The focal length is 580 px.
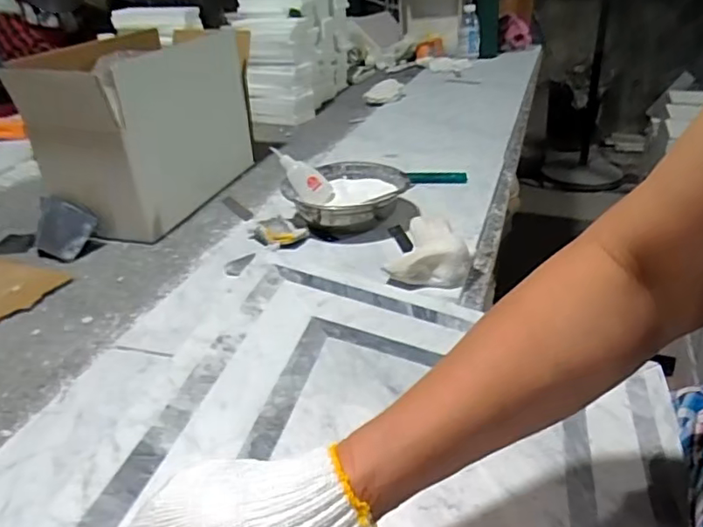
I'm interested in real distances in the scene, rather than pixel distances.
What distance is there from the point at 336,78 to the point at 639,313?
1376 mm

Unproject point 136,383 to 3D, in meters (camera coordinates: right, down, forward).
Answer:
(-0.185, 0.103, 0.508)

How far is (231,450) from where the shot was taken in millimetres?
385

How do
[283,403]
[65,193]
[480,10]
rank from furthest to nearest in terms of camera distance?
[480,10] → [65,193] → [283,403]

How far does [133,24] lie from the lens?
1292 millimetres

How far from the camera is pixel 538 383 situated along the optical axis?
0.290m

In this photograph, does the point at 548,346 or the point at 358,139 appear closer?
the point at 548,346

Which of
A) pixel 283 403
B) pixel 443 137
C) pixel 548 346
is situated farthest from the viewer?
pixel 443 137

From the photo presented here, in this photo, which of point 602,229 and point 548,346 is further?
point 602,229

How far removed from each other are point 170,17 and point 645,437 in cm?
121.7

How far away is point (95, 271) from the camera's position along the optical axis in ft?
2.395

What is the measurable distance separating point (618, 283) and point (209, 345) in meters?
0.303

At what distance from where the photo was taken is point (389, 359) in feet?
1.590

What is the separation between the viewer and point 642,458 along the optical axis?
17.19 inches

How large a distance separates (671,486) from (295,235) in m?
0.481

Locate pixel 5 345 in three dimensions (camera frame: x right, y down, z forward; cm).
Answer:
(-34.8, 8.3, 59.8)

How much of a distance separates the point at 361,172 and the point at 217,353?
0.462m

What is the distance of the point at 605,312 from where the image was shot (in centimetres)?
30.2

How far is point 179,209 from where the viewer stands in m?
1.028

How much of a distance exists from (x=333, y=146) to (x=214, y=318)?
70.5 cm

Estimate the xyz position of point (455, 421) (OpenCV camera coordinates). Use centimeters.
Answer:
(5.0, 7.6, 27.8)

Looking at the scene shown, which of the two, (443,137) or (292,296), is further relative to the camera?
(443,137)

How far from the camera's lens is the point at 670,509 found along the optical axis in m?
0.402
